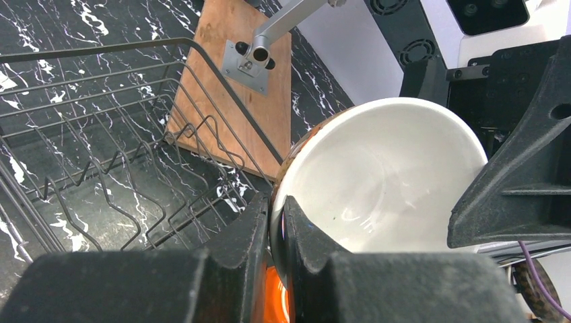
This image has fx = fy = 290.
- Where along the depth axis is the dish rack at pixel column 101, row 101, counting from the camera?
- Estimated at 384 millimeters.
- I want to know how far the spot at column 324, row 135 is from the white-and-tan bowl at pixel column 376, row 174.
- Approximately 59 millimeters.
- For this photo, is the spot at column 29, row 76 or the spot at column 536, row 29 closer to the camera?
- The spot at column 536, row 29, by the look of it.
